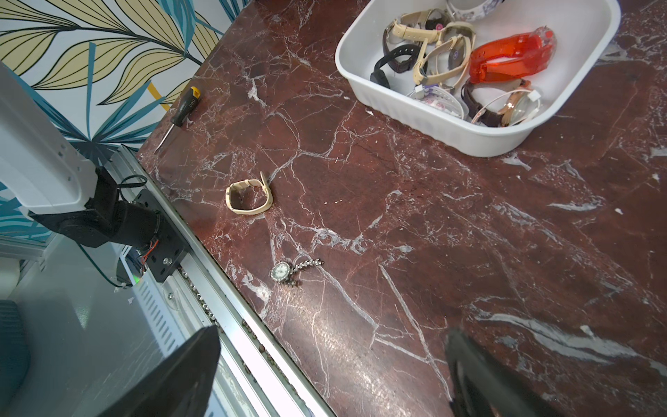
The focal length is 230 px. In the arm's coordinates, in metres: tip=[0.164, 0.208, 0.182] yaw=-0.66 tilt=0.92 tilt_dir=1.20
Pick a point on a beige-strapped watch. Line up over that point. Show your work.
Beige-strapped watch: pixel (239, 186)
Spot straight below the gripper: (386, 324)
Error right in the picture ≈ -0.208 m
Error up in the picture ≈ 0.179 m
Picture right, in the arm's axes = (cos(yaw), sin(yaw)) = (cos(-0.66), sin(-0.66)) = (0.790, -0.613)
Picture up, in the arm's axes = (-sin(yaw), cos(yaw)) = (0.613, 0.790)
Move = error right × picture right + error up × picture up = -0.208 × (0.790, -0.613) + 0.179 × (0.613, 0.790) = (-0.055, 0.269) m
Target = tip + move = (0.164, 0.208) + (-0.055, 0.269) = (0.109, 0.477) m
Distance to move = √((-0.055)² + 0.269²) = 0.275 m
Lined up before the move (within 0.02 m)? 0.275 ≥ 0.02, so no
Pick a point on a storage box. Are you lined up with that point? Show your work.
Storage box: pixel (582, 22)
Spot straight below the gripper: (386, 324)
Error right in the picture ≈ 0.209 m
Error up in the picture ≈ 0.242 m
Picture right, in the arm's axes = (cos(yaw), sin(yaw)) = (cos(-0.66), sin(-0.66)) = (0.790, -0.613)
Picture up, in the arm's axes = (-sin(yaw), cos(yaw)) = (0.613, 0.790)
Move = error right × picture right + error up × picture up = 0.209 × (0.790, -0.613) + 0.242 × (0.613, 0.790) = (0.313, 0.063) m
Target = tip + move = (0.164, 0.208) + (0.313, 0.063) = (0.477, 0.271) m
Distance to move = √(0.313² + 0.063²) = 0.319 m
Lined up (within 0.02 m)? 0.319 ≥ 0.02, so no
